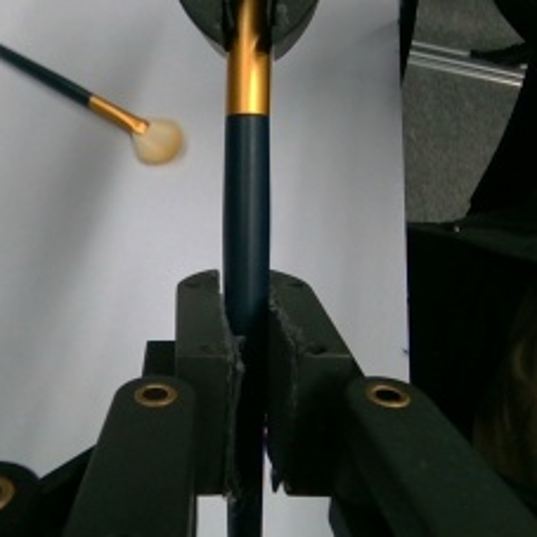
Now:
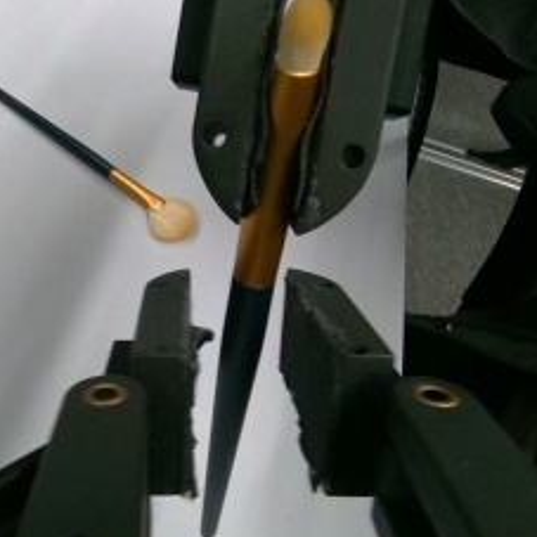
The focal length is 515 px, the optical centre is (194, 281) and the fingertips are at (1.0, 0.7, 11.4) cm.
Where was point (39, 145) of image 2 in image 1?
[12, 80]
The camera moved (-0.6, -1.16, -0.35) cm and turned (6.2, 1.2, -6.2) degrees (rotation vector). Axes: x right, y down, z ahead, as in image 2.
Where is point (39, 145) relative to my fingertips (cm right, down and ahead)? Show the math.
Same point in image 1: (12, 80)
Lens distortion: small
Corrected for the turn = (12, 80) rotated by (-6.2, -1.2, 6.2) degrees = (26, 122)
Shift in y = 122 − 145 = -23 px
Pixels from centre = 122 − 281 = -159 px
Depth = (focal length × move down − pixels from centre × move ahead) / shift = (515 × (-1.16) − (-159) × (-0.35)) / (-23) = (-597.4 − 55.65) / (-23) = -653.05 / (-23) = 28.4 cm
Right of the camera = (x − centre x) × depth / focal length = (39 − 194) × 28.4 / 515 = -8.5 cm
Down from the camera = (y − centre y) × depth / focal length = (145 − 281) × 28.4 / 515 = -7.5 cm
From the fingertips = (right, down, depth) − fingertips = (-8.5, -7.5, 28.4) − (1.0, 0.7, 11.4) = (-9.5, -8.2, 17.0) cm
Between the fingers? no
